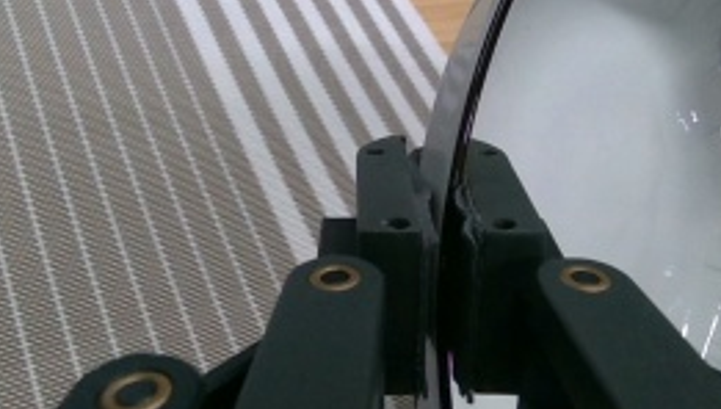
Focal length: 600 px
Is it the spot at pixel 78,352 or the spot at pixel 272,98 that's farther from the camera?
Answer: spot at pixel 272,98
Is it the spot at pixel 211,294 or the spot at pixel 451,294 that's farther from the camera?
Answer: spot at pixel 211,294
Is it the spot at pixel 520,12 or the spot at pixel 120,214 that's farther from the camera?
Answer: spot at pixel 120,214
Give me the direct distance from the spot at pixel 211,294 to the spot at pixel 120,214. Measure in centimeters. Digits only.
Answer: 4.8
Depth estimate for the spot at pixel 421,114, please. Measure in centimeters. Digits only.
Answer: 32.8
